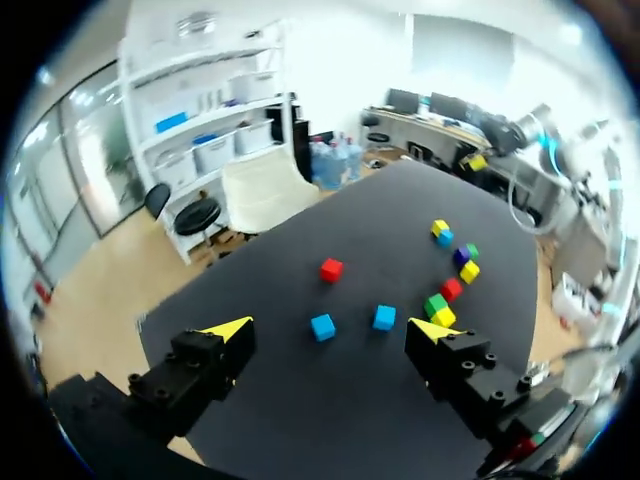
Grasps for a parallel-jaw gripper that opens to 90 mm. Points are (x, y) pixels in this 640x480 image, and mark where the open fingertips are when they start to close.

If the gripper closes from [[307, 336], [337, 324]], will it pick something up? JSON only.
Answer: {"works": true}

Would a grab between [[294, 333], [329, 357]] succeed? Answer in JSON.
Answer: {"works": false, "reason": "misses"}

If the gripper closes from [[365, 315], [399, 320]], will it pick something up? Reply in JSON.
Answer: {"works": true}

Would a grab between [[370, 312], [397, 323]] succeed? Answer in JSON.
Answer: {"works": true}

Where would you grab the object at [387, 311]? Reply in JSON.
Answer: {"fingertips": [[367, 318], [397, 323]]}

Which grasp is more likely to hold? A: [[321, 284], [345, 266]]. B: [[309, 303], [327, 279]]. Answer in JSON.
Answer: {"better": "A", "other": "finger_hits_object"}

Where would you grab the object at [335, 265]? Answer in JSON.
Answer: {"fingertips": [[316, 283], [343, 261]]}

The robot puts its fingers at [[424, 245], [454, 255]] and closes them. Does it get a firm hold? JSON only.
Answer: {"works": false, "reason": "misses"}

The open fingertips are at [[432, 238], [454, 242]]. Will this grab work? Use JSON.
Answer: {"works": true}

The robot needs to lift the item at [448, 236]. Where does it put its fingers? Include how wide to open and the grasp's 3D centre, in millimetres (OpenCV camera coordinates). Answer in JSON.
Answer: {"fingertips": [[429, 234], [457, 244]], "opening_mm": 81, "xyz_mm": [290, -12, 481]}

